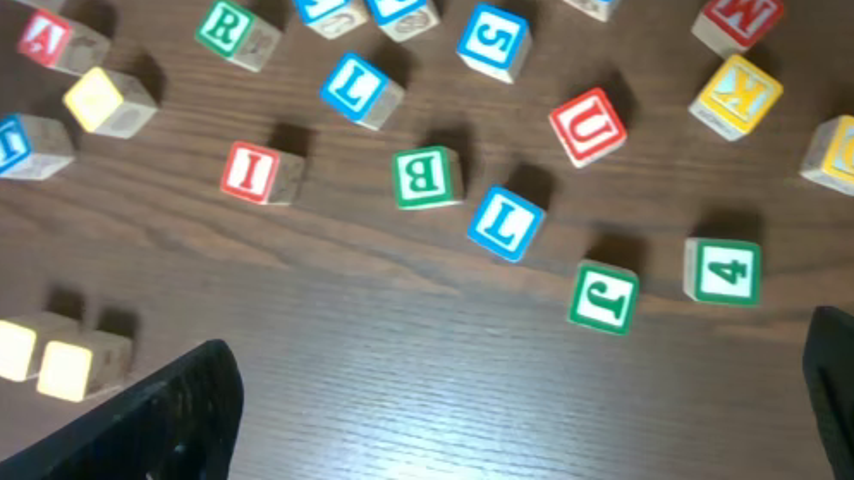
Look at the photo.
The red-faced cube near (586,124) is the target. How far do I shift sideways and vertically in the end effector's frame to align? 4 centimetres to the right and 3 centimetres down
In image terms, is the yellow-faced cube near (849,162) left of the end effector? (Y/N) N
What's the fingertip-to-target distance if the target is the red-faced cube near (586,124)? 21 centimetres
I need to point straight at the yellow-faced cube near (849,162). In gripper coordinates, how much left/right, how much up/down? 17 centimetres to the right and 4 centimetres down
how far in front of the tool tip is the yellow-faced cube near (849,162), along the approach 17 centimetres
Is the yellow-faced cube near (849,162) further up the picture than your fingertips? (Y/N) Y
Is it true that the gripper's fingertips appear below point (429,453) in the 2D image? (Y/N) N
